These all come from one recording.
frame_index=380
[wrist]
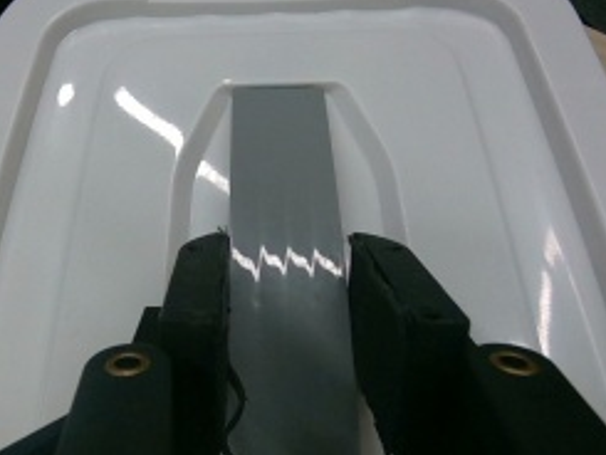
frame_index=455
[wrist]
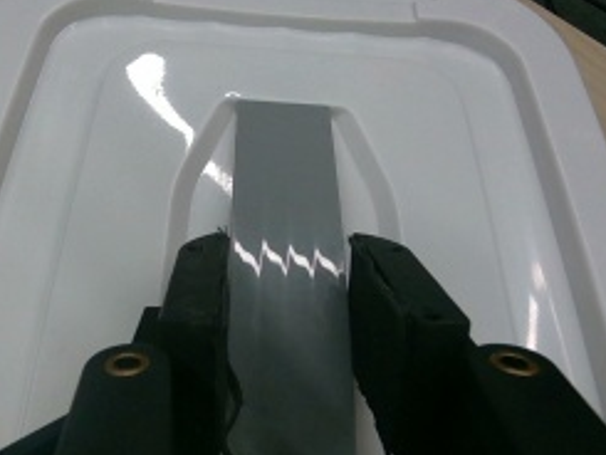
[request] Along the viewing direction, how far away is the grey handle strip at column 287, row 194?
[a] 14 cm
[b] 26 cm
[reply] a
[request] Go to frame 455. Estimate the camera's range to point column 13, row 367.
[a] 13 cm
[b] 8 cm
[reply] a
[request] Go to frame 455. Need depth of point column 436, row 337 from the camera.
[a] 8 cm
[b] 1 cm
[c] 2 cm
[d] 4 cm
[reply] a
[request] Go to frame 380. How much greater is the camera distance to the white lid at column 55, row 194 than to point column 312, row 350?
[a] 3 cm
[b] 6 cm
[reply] b
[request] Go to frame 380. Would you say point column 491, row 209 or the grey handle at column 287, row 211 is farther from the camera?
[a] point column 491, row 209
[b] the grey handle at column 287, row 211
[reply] a
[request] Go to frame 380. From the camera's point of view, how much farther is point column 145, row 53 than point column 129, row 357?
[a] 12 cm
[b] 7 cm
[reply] a
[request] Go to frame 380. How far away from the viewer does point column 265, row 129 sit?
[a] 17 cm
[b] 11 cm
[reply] a
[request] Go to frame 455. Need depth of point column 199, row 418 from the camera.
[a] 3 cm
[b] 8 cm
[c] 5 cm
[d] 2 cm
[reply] b
